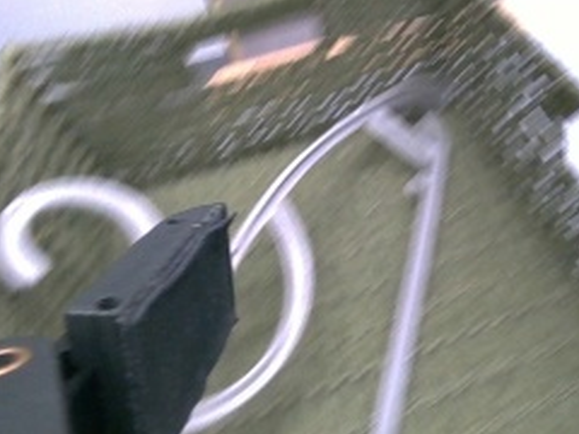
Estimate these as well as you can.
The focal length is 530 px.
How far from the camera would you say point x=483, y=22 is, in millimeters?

274 mm

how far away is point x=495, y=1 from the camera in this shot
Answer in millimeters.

257 mm

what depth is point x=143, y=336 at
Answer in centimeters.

6.9 cm

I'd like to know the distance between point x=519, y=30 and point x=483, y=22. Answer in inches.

1.5 in

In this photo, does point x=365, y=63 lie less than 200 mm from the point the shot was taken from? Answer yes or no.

no

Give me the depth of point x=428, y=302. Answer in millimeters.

280 mm

